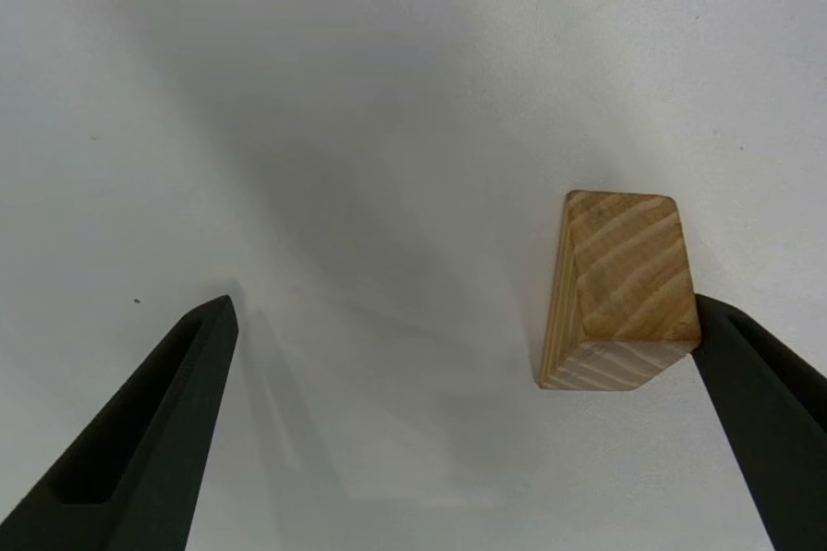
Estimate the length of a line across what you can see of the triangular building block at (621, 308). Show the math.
Physical span ≈ 4.6 cm
Opposite edges: (616, 391), (630, 194)
Span in the image = √((630 − 616)² + (391 − 194)²) = 197 px
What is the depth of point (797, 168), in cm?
13.1
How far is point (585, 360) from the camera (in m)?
0.128
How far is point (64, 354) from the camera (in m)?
0.137
